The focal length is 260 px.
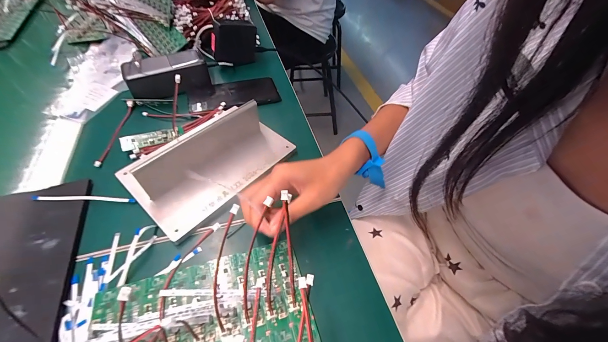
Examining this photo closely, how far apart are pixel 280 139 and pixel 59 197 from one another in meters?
0.284

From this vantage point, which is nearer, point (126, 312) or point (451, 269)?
point (126, 312)

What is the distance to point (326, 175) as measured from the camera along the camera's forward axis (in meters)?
0.270

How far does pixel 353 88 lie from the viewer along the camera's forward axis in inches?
67.71

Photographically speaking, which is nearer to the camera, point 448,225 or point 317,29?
point 448,225

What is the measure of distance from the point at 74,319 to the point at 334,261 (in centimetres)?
25.8

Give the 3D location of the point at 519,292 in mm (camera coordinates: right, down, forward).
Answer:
(285, 162, 345)

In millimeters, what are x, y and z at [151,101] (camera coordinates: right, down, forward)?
(-256, -117, 439)

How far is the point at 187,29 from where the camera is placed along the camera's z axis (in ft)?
1.662

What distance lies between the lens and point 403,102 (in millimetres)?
374

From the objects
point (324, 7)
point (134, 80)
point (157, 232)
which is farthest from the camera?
point (324, 7)

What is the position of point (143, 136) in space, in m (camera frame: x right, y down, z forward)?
(-0.232, -0.050, 0.377)

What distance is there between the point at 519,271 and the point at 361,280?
0.233 meters

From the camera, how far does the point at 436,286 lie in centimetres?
40.9

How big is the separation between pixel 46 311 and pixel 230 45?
0.458m

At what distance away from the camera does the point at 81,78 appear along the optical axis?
465mm

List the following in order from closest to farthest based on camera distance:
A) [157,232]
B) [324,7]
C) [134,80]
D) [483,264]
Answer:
[157,232]
[483,264]
[134,80]
[324,7]

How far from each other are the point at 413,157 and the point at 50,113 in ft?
1.850

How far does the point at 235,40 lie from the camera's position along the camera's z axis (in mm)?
492

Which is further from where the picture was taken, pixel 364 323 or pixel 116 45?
pixel 116 45

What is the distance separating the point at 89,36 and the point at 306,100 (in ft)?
3.586

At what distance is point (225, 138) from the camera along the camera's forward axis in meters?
0.355

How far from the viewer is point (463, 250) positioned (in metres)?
0.377
